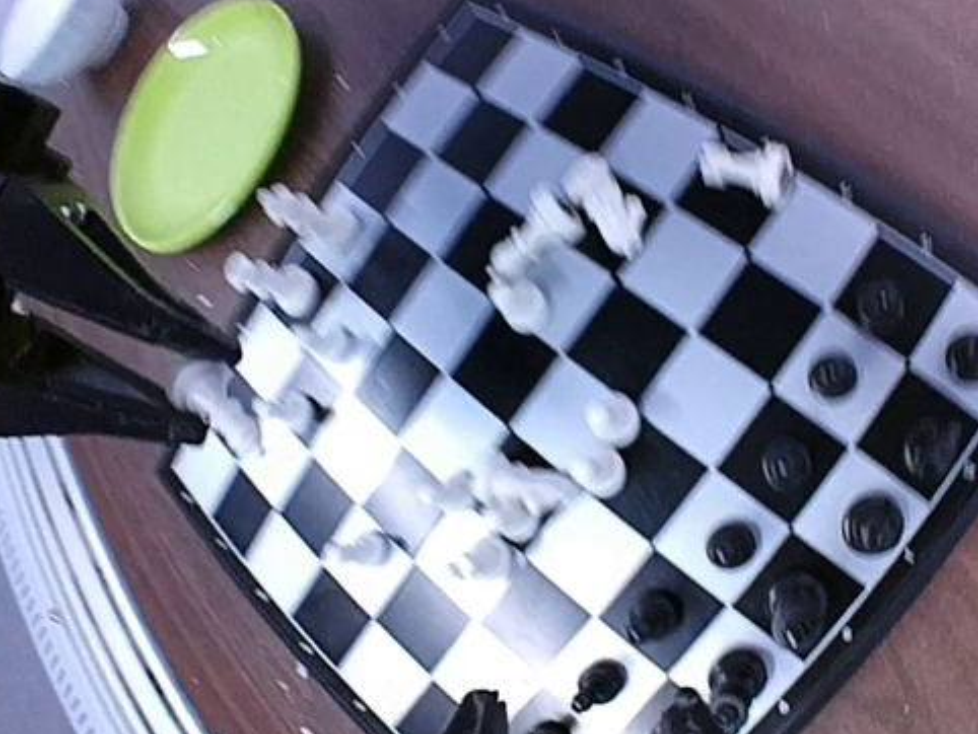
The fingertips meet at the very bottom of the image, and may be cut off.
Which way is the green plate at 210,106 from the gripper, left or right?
left

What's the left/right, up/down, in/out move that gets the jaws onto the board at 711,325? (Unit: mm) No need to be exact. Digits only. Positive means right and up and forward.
(43, 6, 143)

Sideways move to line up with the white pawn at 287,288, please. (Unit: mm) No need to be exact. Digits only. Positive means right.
-119

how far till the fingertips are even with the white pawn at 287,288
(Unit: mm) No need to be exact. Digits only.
191

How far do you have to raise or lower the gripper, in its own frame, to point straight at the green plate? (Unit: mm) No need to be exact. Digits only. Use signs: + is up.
78

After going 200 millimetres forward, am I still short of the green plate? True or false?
True

